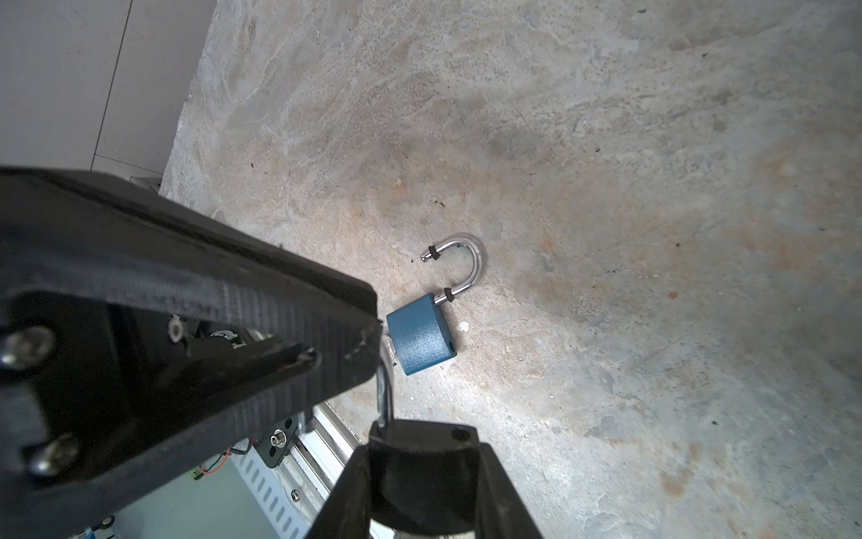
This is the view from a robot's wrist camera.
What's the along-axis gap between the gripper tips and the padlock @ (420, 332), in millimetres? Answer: 113
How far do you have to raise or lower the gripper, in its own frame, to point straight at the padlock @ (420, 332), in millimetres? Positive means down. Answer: 31
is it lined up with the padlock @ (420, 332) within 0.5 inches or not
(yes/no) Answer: No
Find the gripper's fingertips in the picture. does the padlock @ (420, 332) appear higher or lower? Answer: Higher
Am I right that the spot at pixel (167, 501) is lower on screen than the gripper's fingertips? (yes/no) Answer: Yes
